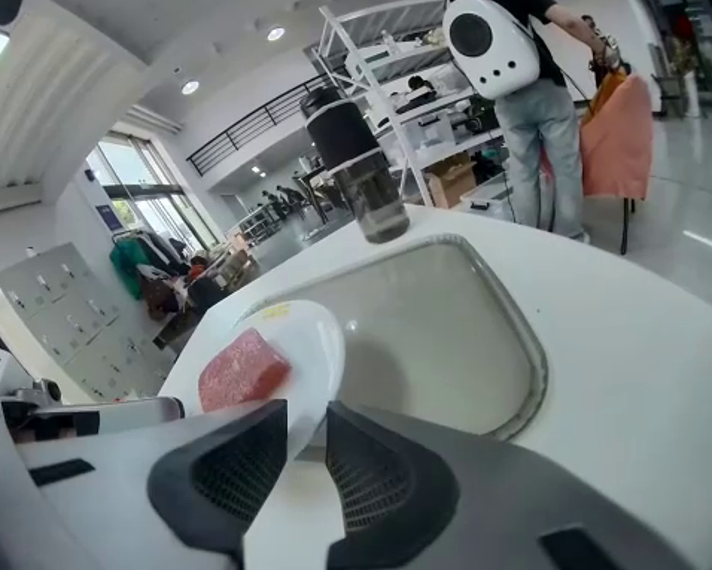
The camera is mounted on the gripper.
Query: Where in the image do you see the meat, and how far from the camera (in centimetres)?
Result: 242,366, 13 cm
